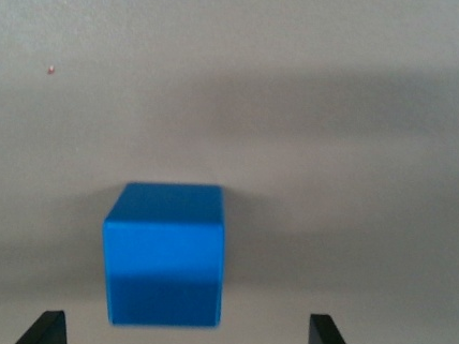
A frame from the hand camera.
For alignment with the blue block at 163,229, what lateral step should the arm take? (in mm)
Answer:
11 to the left
